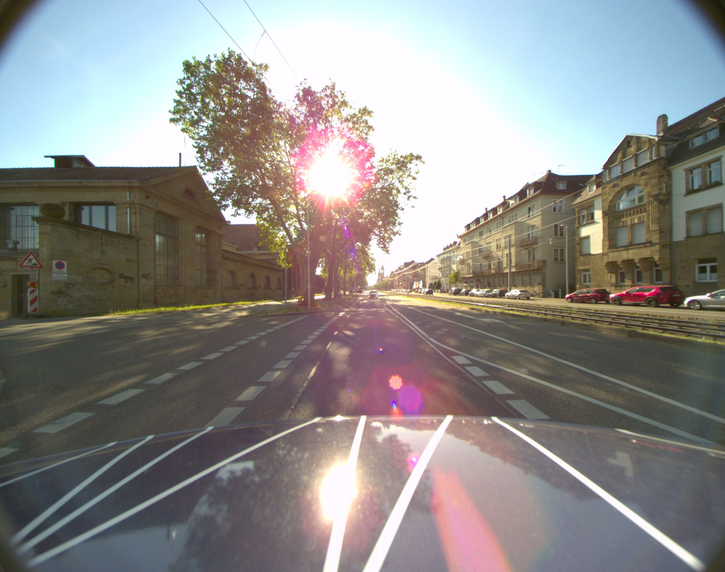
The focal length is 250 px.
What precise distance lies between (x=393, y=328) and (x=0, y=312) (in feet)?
59.1

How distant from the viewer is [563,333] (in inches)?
321

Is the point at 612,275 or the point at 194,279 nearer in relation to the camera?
the point at 194,279

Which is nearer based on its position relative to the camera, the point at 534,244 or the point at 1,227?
the point at 1,227

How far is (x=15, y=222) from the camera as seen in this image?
16588 millimetres

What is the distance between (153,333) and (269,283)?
3068 cm

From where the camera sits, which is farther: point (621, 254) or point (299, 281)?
point (299, 281)

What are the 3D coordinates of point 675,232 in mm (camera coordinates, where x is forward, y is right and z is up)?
(21624, 26442, 4794)

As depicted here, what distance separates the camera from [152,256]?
1676 centimetres

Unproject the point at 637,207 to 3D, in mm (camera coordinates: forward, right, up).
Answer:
(23793, 25599, 7613)

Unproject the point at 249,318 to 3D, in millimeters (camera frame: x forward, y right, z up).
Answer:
(13238, -5950, -1554)

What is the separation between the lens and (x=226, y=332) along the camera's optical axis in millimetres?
9447

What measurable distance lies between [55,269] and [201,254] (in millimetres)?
11234

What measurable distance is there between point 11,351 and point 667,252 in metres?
38.5

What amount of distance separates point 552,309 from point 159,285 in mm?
28361

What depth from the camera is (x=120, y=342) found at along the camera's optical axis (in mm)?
7534

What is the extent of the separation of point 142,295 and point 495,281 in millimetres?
54211

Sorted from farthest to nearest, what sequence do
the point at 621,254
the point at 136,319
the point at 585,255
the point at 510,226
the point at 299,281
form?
the point at 299,281, the point at 510,226, the point at 585,255, the point at 621,254, the point at 136,319

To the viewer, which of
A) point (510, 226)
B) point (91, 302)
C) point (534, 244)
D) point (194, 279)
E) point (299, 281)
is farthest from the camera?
point (299, 281)

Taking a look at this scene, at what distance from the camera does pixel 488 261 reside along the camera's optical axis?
54423 millimetres

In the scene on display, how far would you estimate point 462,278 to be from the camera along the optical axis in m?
75.7

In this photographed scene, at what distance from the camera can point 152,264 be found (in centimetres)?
1679

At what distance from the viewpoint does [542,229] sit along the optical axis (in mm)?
37795
